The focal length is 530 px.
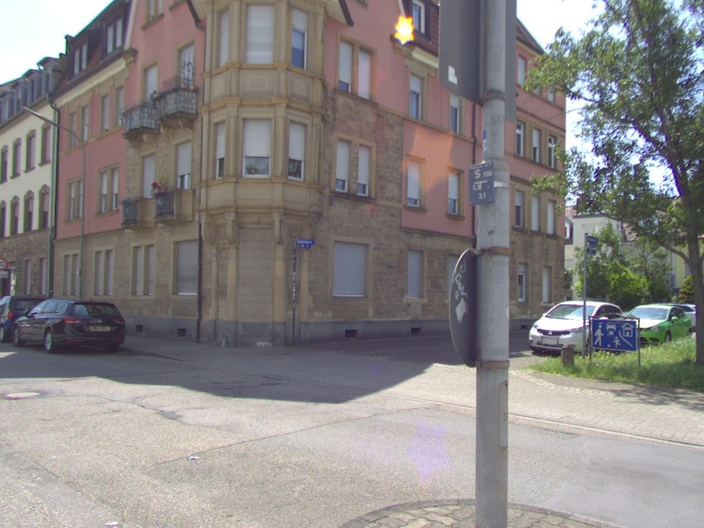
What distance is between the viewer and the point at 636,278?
30.3 metres

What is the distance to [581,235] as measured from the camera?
38110 millimetres

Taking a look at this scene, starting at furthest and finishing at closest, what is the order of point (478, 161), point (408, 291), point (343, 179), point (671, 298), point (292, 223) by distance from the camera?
point (671, 298), point (408, 291), point (343, 179), point (292, 223), point (478, 161)

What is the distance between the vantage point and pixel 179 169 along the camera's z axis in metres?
18.9

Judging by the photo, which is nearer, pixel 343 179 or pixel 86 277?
pixel 343 179

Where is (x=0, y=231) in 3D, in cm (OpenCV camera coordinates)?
(-2113, -185, 3247)

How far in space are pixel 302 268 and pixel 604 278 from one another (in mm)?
21389

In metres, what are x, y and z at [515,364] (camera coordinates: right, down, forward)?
(3.86, 2.32, 12.25)

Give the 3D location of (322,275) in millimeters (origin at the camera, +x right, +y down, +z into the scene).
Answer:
(-944, 361, 17058)

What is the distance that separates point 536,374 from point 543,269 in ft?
54.1

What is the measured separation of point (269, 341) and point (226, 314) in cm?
162

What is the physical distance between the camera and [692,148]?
12.1 meters

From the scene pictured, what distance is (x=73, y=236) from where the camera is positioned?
984 inches

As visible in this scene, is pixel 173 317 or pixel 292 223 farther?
pixel 173 317

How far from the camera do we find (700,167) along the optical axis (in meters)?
12.6

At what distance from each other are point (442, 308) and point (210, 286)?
909cm

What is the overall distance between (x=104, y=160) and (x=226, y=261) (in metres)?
10.6

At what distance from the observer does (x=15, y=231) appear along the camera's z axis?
102 ft

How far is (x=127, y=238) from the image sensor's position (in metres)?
21.1

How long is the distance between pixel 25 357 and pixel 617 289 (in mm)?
29711

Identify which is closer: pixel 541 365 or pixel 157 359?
pixel 541 365

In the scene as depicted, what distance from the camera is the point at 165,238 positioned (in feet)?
62.1

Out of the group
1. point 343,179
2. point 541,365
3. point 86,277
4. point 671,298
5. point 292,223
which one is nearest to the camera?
point 541,365
